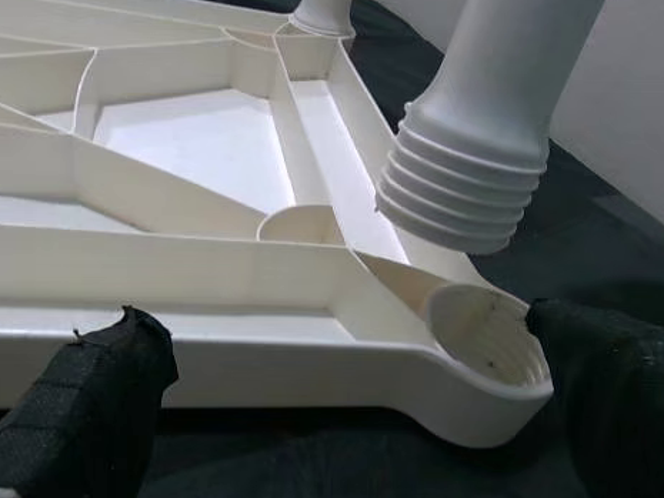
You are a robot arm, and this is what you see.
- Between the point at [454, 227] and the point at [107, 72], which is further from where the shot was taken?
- the point at [107, 72]
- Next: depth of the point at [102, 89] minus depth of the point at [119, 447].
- 0.258 m
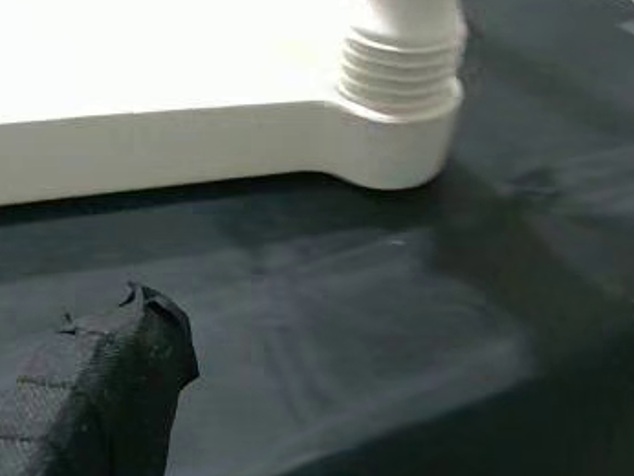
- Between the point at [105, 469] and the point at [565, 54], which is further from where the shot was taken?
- the point at [565, 54]
